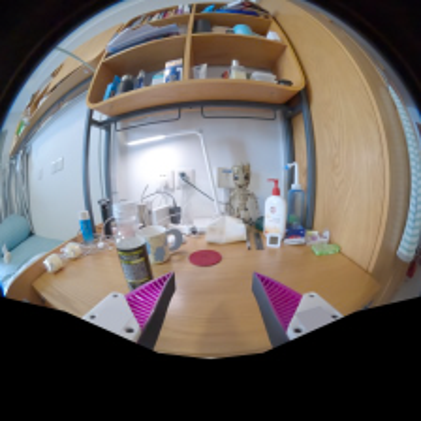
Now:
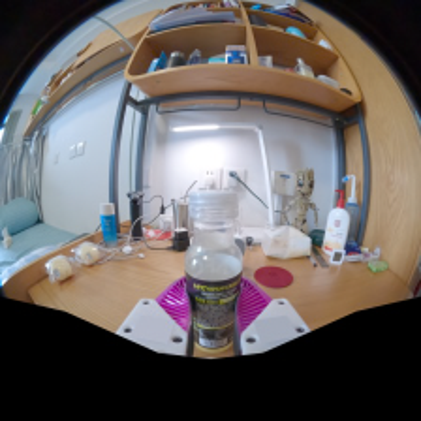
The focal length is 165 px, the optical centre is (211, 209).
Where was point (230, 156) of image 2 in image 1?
[179, 159]
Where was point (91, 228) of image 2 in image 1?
[73, 232]
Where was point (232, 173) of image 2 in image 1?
[182, 174]
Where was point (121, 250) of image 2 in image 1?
[96, 246]
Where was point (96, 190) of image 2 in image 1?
[76, 200]
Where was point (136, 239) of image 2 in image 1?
[107, 237]
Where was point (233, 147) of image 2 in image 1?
[182, 151]
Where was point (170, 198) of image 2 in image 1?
[131, 200]
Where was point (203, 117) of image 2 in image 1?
[156, 127]
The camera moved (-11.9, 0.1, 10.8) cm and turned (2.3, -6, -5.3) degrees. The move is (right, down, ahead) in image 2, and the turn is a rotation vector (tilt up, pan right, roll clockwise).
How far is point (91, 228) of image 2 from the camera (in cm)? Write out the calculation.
Match in image 1: (73, 232)
Lens distortion: too large to triangulate
Depth: about 76.1 cm
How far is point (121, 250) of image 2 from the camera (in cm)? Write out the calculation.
Match in image 1: (96, 246)
Lens distortion: too large to triangulate
Depth: about 39.6 cm
